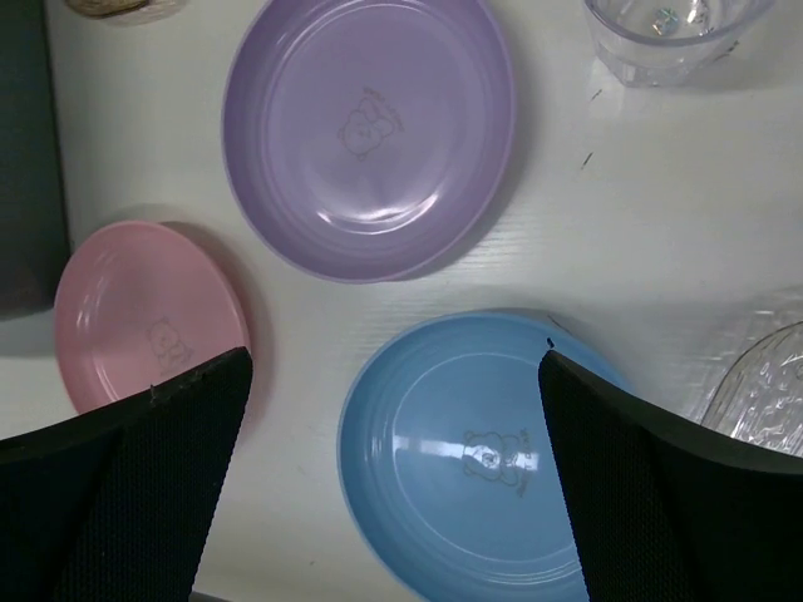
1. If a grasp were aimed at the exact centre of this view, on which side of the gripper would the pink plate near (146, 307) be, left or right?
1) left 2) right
1
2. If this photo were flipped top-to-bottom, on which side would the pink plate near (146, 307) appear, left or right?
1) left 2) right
1
